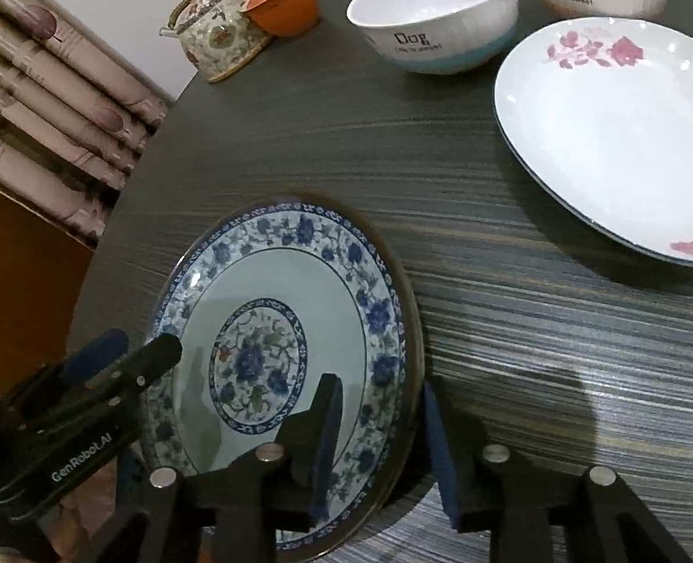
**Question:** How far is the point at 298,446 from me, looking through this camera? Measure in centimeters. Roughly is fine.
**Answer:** Approximately 8 cm.

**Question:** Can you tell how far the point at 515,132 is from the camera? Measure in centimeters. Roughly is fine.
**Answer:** Its depth is about 15 cm.

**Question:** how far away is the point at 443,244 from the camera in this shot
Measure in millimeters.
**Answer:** The point at 443,244 sits about 174 mm away.

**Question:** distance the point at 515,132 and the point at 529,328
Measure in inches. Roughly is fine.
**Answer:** 4 in

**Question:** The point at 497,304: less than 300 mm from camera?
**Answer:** yes

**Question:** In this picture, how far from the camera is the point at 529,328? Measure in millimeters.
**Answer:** It's about 140 mm away.

